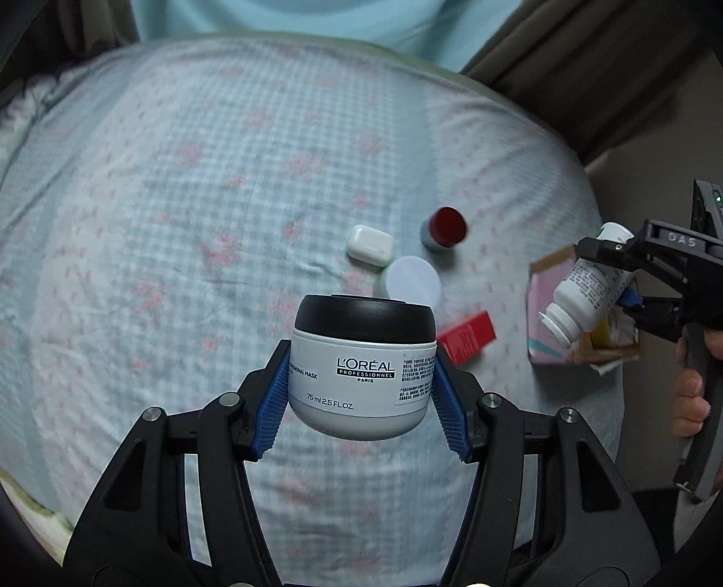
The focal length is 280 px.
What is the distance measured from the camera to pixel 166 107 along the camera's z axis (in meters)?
0.31

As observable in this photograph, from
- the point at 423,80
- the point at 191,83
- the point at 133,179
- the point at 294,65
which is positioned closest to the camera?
the point at 133,179

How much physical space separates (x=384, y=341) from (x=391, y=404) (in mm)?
20

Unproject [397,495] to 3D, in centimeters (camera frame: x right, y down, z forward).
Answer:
(4.3, 26.4, 25.9)

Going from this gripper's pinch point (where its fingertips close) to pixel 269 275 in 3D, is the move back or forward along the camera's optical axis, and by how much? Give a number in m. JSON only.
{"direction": "forward", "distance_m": 0.169}

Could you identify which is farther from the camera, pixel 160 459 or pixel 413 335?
pixel 413 335

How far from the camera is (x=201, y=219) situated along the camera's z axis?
0.29 m

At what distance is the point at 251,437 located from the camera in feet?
0.20

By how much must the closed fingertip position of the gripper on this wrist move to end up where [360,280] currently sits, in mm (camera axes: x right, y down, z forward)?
(-1, -31, 198)

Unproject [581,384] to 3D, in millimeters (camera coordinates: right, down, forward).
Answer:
(425, 207, 385)

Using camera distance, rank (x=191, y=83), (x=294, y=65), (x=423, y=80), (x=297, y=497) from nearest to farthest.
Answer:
(x=297, y=497) < (x=191, y=83) < (x=294, y=65) < (x=423, y=80)

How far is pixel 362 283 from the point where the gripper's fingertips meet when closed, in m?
0.20

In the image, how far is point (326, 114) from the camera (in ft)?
1.26

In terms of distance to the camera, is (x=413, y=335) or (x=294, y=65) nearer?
(x=413, y=335)

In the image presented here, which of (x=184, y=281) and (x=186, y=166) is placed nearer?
(x=184, y=281)

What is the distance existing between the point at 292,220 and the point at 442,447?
340 mm

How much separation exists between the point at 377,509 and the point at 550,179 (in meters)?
0.71

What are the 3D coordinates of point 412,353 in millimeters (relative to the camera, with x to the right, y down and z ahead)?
(16, 23, 83)

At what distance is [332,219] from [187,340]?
0.22m

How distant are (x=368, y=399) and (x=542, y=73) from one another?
0.90 metres

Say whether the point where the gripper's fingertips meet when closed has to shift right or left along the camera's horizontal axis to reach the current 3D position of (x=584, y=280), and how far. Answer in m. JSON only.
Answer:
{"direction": "right", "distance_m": 0.170}

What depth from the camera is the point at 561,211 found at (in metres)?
0.49

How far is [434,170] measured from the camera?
410 millimetres

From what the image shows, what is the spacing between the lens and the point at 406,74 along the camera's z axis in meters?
0.46

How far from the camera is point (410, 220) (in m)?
0.37

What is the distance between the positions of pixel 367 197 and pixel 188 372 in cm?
30.7

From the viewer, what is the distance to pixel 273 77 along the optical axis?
37.8 centimetres
